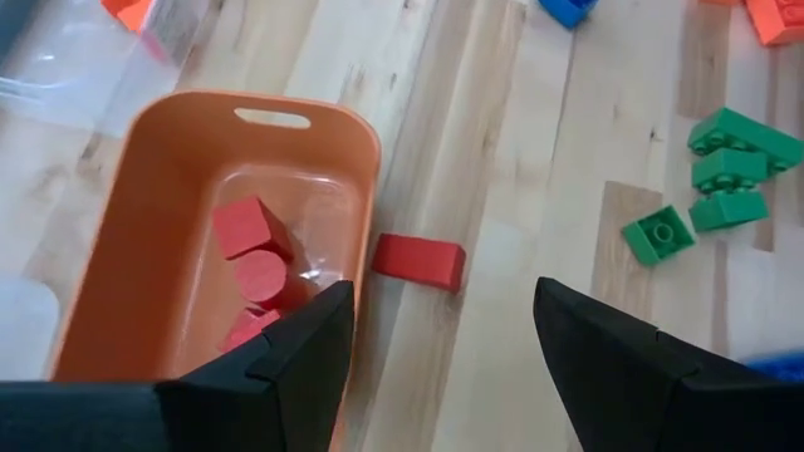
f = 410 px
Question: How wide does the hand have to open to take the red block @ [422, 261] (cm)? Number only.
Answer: 2.9

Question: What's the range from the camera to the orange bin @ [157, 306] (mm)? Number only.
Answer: 259

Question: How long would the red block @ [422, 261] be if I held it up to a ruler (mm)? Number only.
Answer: 62

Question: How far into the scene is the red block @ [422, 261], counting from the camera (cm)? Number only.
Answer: 27.9

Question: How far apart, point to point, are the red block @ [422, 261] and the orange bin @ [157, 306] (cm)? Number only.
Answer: 17.4

